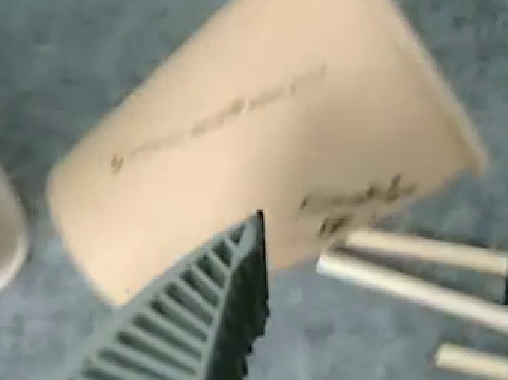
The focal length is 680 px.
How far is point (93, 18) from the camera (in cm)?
20.1
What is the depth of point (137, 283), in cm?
15.1
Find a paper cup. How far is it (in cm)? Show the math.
Position in the image: (304, 110)
Opposite edges: (73, 254), (414, 34)
Size in the image = sqrt((414 - 73)^2 + (254 - 34)^2) = 406 px
True size: about 9.0 cm
Distance from the camera = focal length * true size / size in the image = 680 * 9.0 / 406 = 15.1 cm
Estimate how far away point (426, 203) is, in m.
0.210
